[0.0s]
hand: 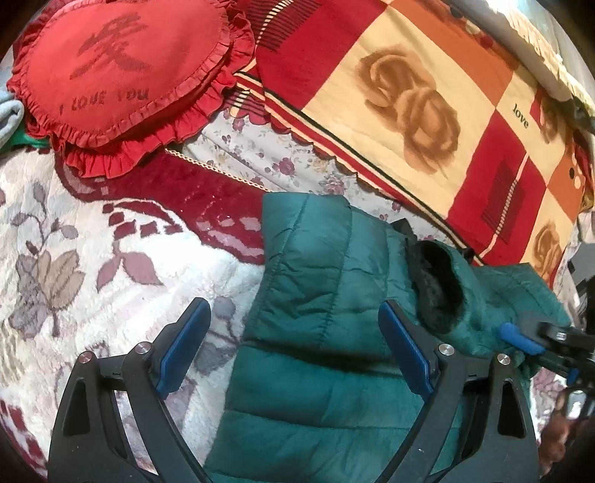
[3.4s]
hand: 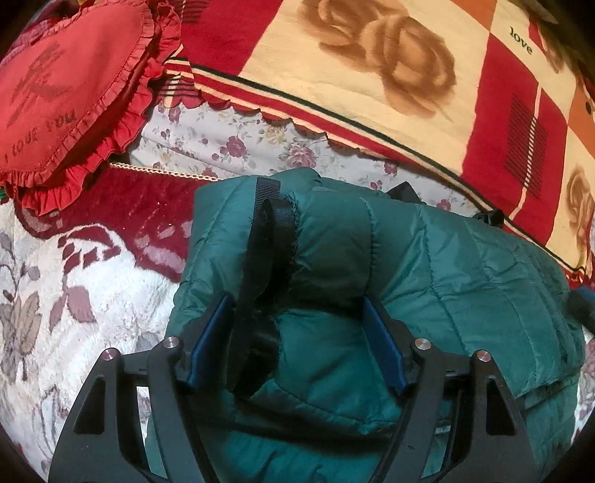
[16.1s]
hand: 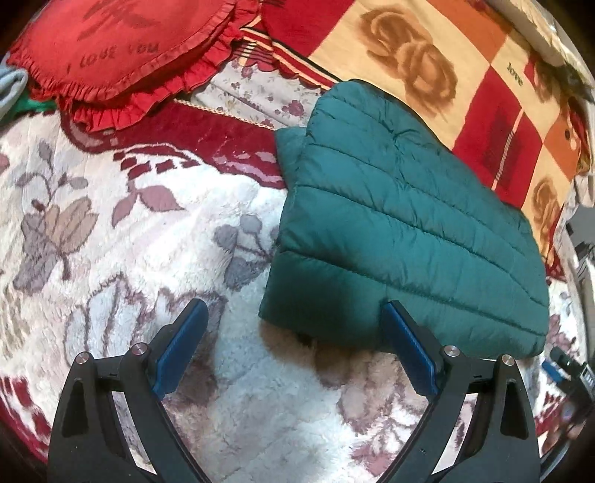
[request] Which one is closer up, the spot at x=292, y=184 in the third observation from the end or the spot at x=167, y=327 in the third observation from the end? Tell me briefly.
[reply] The spot at x=167, y=327 in the third observation from the end is in front.
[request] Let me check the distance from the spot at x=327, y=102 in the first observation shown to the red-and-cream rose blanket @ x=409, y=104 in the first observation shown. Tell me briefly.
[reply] It comes to 131 millimetres.
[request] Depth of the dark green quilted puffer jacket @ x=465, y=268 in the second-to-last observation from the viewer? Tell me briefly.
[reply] Somewhere near 115 millimetres.
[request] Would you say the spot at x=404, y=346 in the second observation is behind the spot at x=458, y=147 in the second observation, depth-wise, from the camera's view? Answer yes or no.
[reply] no
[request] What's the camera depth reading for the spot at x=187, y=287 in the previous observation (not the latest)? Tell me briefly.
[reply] It's roughly 111 millimetres from the lens.
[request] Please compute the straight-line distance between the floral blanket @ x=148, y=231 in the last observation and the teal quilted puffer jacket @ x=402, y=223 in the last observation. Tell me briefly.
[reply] Somewhere around 190 millimetres.
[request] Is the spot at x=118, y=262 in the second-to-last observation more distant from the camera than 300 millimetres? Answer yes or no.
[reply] no
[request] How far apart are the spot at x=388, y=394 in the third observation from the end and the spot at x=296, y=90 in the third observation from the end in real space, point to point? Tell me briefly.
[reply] About 355 millimetres, straight-line.
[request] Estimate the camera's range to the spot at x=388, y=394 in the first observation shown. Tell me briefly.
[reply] The camera is 132 millimetres from the spot at x=388, y=394 in the first observation shown.
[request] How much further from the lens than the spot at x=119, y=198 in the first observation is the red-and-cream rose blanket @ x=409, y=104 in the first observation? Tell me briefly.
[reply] The red-and-cream rose blanket @ x=409, y=104 in the first observation sits 36 millimetres further back.
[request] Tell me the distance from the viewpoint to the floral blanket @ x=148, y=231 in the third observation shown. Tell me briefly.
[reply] 161 millimetres, roughly.
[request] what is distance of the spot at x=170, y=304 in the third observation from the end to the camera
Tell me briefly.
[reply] 165 millimetres or so.
